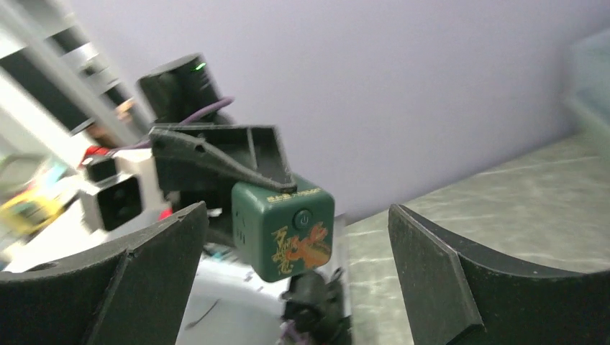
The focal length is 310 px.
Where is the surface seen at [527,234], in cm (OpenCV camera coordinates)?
(37.4, 11.0, 53.3)

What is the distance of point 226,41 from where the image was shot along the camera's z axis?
593 millimetres

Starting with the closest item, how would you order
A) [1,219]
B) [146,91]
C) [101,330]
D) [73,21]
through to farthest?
[101,330] → [146,91] → [73,21] → [1,219]

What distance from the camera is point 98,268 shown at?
7.5 cm

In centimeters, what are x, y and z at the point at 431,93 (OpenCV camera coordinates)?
(24.5, -15.9, 63.2)

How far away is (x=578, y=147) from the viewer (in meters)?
0.612

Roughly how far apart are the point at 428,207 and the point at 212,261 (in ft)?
1.540

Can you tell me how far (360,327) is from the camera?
22.19 inches

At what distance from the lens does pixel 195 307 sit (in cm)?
85.6

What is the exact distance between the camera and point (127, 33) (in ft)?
1.939

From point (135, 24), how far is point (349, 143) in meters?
0.485

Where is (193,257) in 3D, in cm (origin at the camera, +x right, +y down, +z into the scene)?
(-5.0, 3.7, 13.4)

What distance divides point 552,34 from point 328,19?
1.341 feet

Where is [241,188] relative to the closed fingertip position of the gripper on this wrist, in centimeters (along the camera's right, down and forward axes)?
(-4.2, -0.6, 6.8)

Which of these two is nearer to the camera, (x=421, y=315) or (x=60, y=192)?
(x=421, y=315)

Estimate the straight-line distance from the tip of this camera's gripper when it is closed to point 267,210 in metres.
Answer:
0.044

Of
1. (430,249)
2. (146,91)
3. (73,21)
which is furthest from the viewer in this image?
(73,21)

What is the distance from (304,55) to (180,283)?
1.818 feet

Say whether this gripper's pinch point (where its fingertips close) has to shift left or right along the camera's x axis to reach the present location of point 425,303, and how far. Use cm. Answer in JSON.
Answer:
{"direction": "right", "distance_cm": 4.4}

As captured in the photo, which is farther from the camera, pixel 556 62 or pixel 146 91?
pixel 556 62

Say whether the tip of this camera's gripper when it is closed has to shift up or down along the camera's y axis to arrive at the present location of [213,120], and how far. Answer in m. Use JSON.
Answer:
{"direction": "up", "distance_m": 0.073}

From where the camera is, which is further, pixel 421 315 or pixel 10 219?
pixel 10 219

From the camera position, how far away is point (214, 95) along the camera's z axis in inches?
13.01

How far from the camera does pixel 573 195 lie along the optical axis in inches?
21.36

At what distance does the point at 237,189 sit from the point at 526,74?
2.094 feet

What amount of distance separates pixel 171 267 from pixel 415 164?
0.680 meters

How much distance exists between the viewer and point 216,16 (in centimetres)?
57.0
